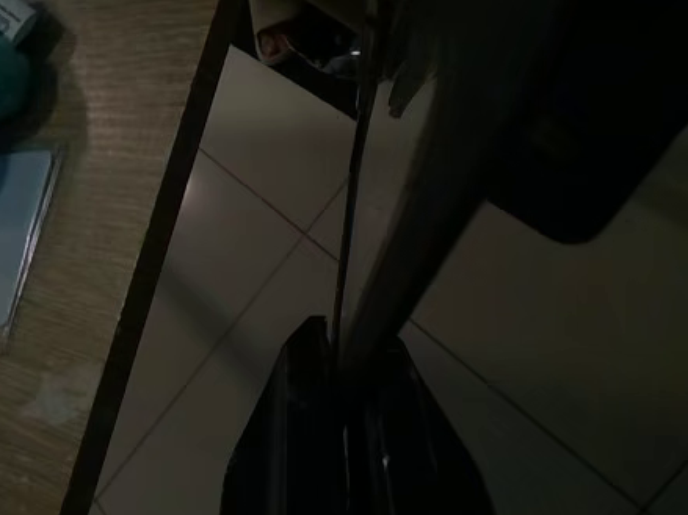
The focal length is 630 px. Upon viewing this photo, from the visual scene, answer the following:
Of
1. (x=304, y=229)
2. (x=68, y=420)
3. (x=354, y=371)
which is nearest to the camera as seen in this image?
(x=354, y=371)

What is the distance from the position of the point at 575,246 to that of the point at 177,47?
0.713 metres

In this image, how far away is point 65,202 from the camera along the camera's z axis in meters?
0.176

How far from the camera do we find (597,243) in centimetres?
79.7

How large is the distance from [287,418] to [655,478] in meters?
0.742

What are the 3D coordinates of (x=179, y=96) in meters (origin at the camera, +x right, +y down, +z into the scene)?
(-0.045, -0.044, 0.168)

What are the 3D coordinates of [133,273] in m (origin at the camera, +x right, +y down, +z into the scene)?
(-0.055, 0.004, 0.160)

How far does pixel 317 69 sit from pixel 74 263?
89.4cm

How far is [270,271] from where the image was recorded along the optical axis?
3.117ft

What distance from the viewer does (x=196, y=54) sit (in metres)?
0.170

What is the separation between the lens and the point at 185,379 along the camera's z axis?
37.66 inches

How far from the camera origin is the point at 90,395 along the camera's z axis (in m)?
0.155

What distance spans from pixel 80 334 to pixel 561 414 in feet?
2.288

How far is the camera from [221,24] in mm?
174

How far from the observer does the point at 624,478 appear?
2.327ft

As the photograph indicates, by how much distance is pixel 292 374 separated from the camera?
0.082m

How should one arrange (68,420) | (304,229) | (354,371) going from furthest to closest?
1. (304,229)
2. (68,420)
3. (354,371)

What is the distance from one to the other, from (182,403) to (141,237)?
2.754ft

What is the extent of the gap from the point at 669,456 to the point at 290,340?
0.732 m

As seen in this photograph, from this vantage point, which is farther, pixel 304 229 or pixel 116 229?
pixel 304 229

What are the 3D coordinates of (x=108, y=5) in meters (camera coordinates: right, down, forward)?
(-0.074, -0.079, 0.192)

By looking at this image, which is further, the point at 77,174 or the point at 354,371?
the point at 77,174

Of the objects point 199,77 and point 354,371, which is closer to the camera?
point 354,371
